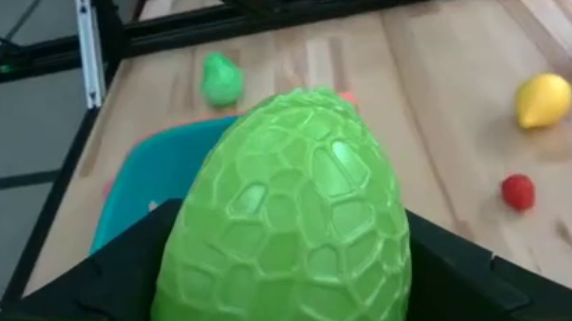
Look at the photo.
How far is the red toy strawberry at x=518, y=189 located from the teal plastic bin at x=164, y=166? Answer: about 278 mm
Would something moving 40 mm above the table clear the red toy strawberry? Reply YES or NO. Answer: YES
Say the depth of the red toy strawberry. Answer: about 345 mm
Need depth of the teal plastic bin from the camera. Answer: about 377 mm
